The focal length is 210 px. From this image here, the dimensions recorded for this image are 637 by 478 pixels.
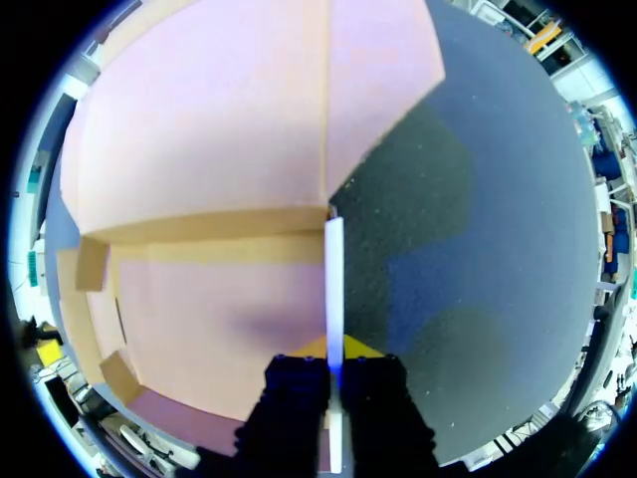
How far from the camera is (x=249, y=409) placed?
4.18 inches

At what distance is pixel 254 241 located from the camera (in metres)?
0.102

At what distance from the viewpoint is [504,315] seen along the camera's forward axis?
0.362 ft

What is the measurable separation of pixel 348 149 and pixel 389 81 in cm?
6.9

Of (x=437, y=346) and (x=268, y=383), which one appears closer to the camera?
(x=268, y=383)

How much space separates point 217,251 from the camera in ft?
0.335

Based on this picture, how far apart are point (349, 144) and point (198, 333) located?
5.62 inches

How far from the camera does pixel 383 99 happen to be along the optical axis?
0.337 ft

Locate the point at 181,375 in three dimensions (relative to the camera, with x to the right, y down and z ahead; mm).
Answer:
(-111, 89, 104)

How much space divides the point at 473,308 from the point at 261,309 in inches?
5.06

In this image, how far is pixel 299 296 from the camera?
0.103 metres

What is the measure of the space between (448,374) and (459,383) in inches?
0.73

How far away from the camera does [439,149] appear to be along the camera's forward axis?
0.105 m

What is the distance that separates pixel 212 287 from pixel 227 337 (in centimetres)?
3.0

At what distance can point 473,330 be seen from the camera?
11.0cm

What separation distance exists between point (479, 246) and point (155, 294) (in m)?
0.214

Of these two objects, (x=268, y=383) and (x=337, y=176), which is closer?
(x=268, y=383)

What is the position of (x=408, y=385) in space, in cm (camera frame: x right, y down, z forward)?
(4.8, 8.2, 10.7)

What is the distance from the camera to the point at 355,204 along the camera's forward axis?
0.105 meters

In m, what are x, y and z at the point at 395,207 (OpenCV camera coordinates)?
(0.034, -0.025, 0.106)
